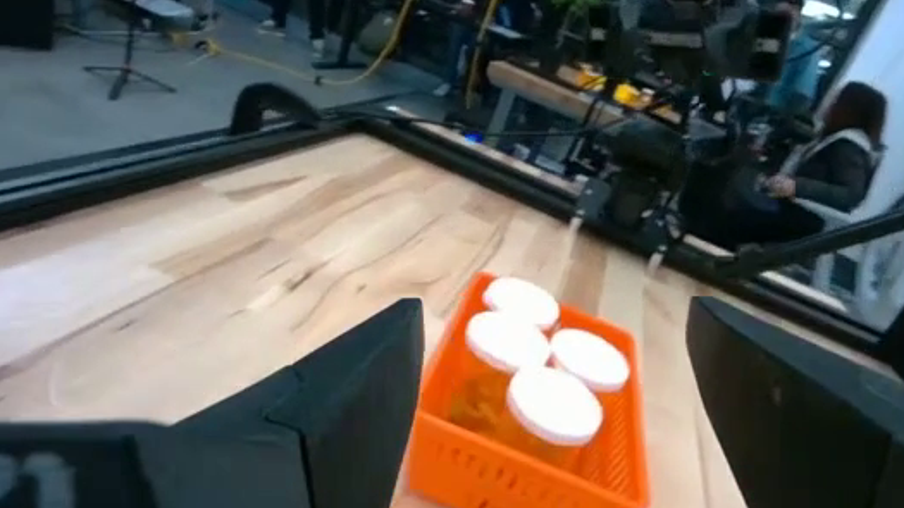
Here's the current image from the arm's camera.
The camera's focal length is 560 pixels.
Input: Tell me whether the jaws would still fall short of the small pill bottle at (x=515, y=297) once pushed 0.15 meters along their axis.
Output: yes
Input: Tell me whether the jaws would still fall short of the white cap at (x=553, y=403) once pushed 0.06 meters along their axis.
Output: yes
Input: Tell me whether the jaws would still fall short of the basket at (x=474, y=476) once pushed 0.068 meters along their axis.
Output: yes
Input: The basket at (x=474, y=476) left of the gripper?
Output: yes
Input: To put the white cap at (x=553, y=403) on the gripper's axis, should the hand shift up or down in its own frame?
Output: down
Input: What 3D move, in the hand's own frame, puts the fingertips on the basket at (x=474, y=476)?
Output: 0.026 meters left; 0.133 meters down; 0.096 meters forward
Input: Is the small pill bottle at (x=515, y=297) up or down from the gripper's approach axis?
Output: down
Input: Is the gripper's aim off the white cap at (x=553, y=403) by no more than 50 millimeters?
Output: no
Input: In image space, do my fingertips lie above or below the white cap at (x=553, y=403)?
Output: above
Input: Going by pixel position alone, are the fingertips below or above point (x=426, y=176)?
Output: below
